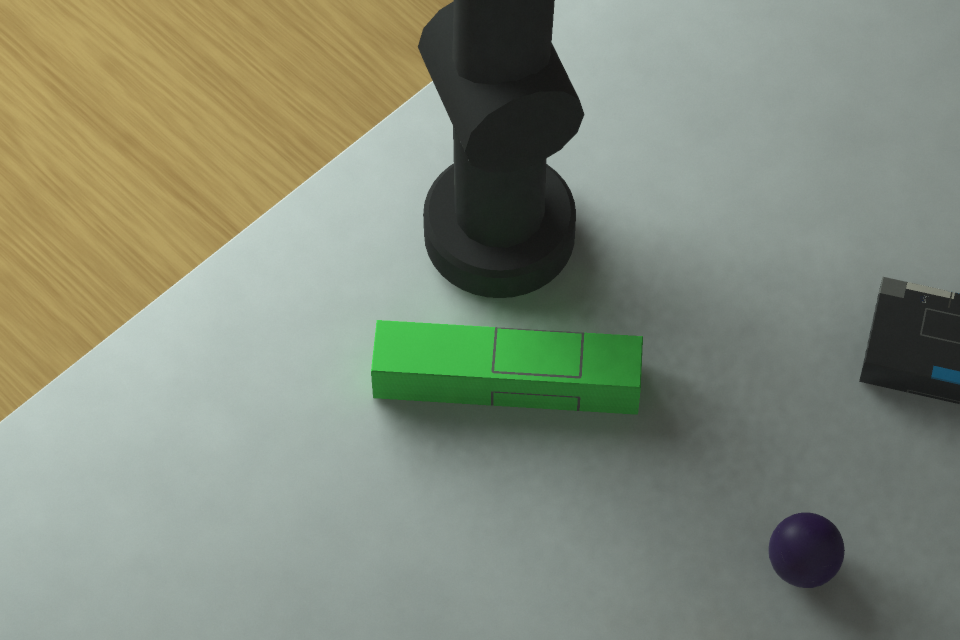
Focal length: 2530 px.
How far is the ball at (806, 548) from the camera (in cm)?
165.3
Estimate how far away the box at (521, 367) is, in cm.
173.7
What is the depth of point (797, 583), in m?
1.67
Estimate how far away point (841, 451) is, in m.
1.75
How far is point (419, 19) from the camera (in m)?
2.72
